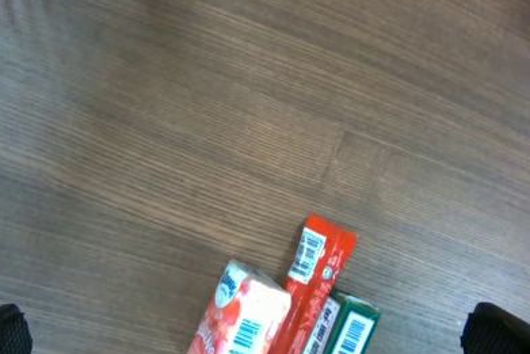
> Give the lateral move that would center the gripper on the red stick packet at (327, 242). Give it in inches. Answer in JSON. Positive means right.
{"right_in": 2.0}
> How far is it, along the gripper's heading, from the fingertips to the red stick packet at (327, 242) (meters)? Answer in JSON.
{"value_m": 0.164}
